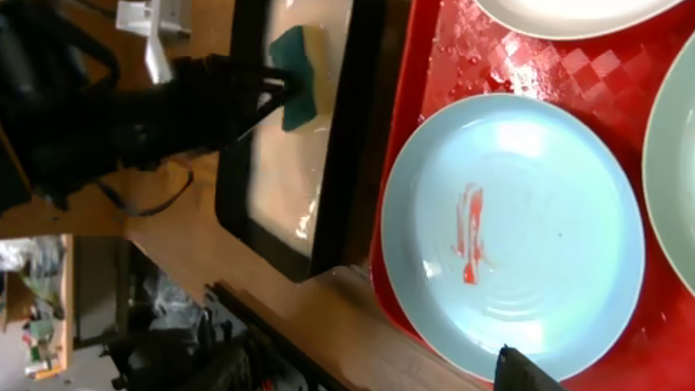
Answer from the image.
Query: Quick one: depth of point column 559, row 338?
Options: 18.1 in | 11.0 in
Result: 11.0 in
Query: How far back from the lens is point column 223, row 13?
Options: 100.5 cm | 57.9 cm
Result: 57.9 cm
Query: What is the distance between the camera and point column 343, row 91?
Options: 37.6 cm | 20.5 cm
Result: 37.6 cm
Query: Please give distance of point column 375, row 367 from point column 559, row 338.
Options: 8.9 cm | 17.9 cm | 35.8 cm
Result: 17.9 cm
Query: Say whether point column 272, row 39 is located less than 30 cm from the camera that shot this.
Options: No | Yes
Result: No
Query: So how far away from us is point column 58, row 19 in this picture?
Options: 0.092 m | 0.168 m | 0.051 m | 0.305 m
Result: 0.305 m
